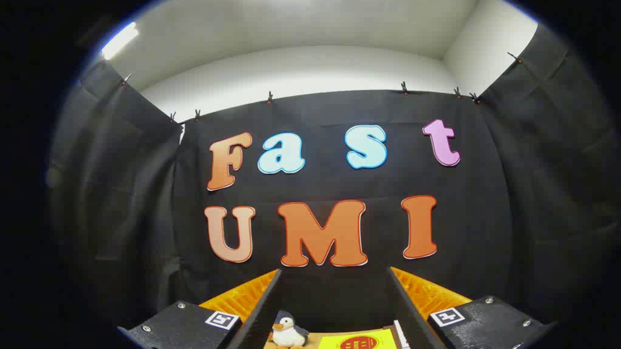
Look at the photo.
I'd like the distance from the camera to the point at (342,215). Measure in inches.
30.8
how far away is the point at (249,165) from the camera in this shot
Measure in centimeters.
99.4
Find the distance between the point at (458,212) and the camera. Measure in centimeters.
69.3
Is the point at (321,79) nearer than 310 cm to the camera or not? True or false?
true
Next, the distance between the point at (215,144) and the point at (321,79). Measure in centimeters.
101.2
